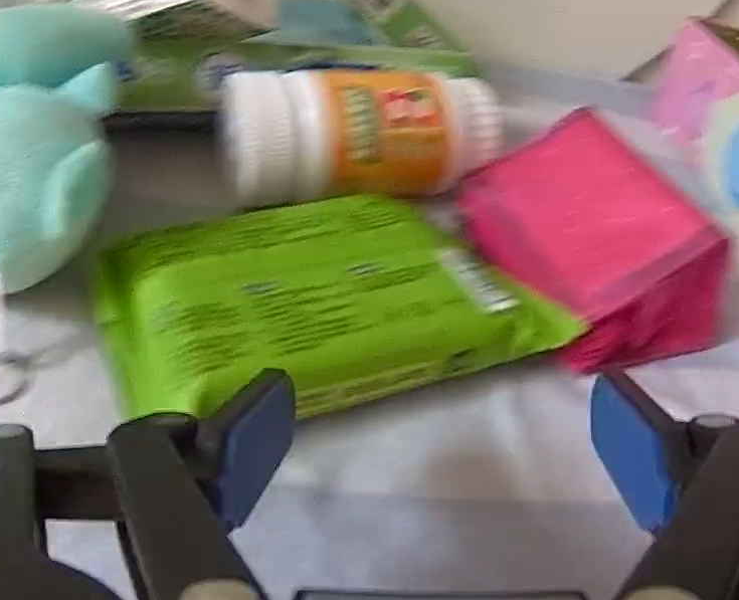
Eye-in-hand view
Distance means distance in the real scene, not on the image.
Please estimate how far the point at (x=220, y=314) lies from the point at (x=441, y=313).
6.7 cm
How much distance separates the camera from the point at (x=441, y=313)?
23.1 cm
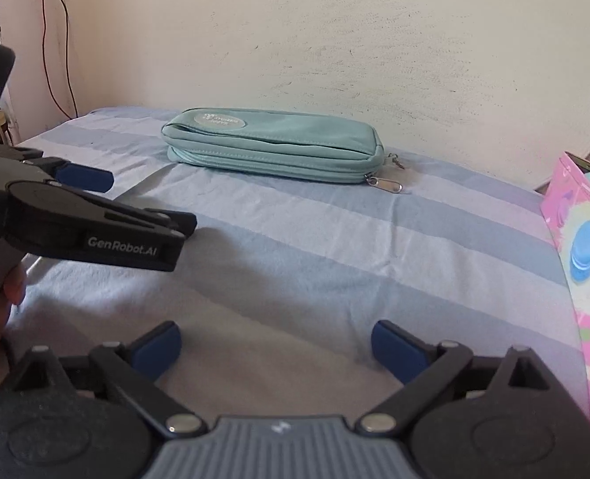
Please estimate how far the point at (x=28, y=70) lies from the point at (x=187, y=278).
70.2 cm
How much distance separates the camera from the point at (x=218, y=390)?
11.1 cm
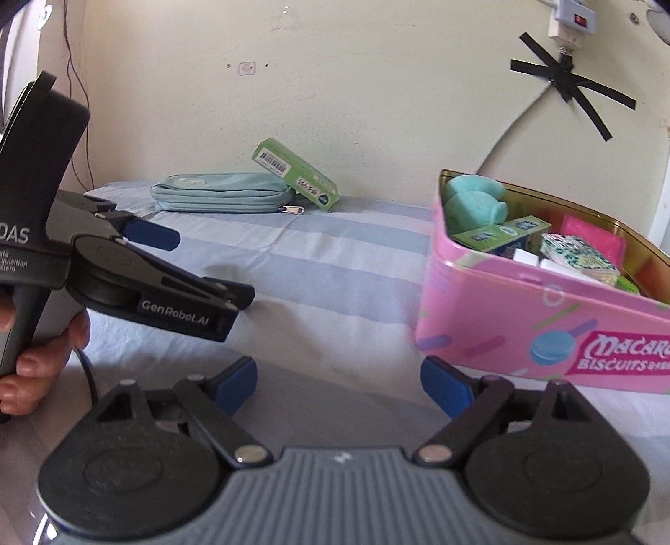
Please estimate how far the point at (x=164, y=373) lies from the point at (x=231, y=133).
47.7 cm
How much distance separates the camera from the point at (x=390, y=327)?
20.0 cm
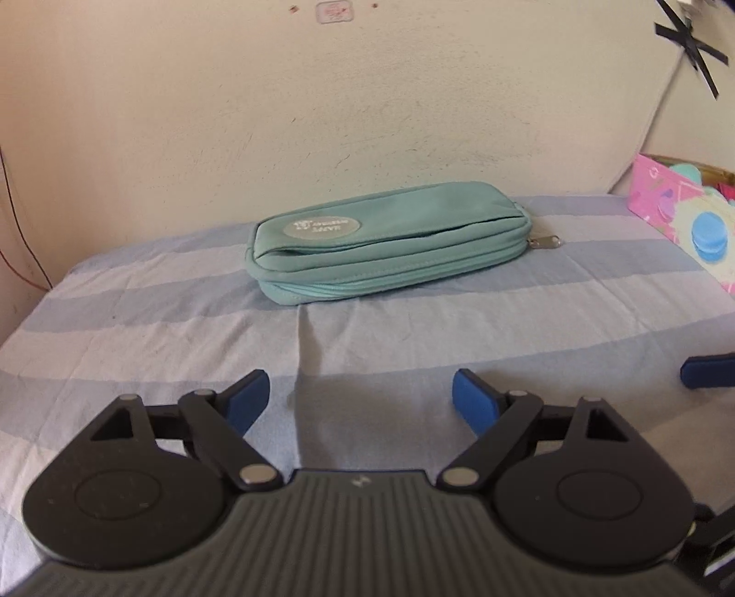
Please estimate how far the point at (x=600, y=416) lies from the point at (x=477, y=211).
20.2 cm
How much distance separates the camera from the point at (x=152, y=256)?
33.9 cm
